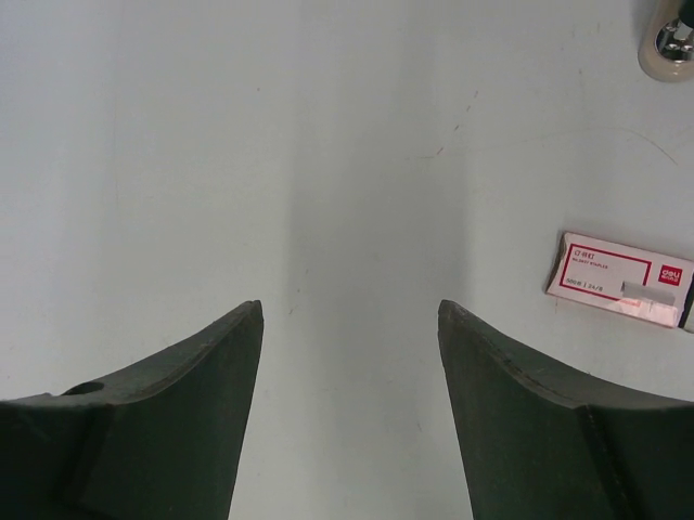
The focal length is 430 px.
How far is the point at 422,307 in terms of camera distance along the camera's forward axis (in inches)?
11.20

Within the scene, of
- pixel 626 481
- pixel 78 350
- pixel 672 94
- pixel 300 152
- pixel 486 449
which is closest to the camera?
pixel 626 481

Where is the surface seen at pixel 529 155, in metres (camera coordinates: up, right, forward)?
(0.063, 0.121, 0.278)

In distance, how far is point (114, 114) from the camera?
0.41m

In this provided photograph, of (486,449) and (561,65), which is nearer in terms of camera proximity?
(486,449)

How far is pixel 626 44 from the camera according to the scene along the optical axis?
27.0cm

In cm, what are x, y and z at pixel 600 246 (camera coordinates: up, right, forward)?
(0.2, 15.4, 25.4)

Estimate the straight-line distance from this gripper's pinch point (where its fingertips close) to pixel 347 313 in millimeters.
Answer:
153

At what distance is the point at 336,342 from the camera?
0.30 m

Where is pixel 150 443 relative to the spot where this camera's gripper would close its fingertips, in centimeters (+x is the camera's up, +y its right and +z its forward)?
(-1.5, -3.1, -8.1)

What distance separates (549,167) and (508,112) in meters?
0.05

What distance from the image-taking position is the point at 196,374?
8.8 cm

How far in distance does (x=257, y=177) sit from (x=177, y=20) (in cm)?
18.9

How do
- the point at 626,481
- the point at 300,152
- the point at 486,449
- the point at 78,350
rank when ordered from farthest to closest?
the point at 78,350 > the point at 300,152 > the point at 486,449 > the point at 626,481

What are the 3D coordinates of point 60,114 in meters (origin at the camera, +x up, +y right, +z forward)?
(0.138, -0.292, 0.430)

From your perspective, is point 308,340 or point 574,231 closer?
point 574,231

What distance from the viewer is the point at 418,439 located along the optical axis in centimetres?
27.3

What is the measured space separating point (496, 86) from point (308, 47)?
154mm

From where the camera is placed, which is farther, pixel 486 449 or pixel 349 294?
pixel 349 294

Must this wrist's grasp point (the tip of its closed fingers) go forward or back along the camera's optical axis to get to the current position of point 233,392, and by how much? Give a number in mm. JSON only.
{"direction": "back", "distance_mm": 36}

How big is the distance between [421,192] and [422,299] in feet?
0.24

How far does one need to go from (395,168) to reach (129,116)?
264mm

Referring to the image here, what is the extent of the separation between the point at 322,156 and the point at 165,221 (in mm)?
152

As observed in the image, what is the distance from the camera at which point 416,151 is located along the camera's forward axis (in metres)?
0.30

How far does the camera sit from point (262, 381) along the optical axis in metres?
0.31

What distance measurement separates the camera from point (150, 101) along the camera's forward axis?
0.39 metres

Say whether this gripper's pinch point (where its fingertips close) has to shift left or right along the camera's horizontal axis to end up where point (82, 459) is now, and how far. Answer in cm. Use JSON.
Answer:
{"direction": "left", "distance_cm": 3.3}
